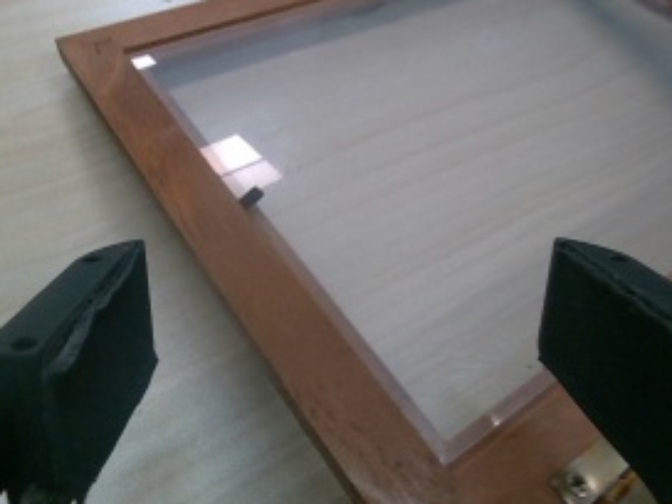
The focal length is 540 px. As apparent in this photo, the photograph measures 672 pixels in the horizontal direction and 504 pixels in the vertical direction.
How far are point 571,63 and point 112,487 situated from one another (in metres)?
0.26

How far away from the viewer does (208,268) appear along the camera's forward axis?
0.12 m

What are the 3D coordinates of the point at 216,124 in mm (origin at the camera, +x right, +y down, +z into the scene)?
(-44, -46, 192)

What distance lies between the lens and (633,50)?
27.3 cm

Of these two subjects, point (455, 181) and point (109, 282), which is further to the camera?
point (455, 181)

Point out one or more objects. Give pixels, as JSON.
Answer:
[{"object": "glass lid", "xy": [497, 189]}]

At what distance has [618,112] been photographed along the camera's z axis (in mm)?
247

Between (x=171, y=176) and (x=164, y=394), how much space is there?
59mm

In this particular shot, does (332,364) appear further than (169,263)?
No

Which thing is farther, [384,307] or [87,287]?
[384,307]

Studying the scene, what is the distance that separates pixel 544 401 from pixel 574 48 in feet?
0.71

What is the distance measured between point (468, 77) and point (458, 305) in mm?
109

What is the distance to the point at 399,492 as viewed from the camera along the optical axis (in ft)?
0.29

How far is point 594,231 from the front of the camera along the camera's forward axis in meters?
0.21

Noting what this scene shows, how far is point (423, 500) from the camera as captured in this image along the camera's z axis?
0.09 m

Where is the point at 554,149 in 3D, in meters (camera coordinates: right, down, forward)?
(0.089, -0.042, 0.225)

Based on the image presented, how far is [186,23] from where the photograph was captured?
0.20m

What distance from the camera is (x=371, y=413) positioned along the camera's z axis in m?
0.10
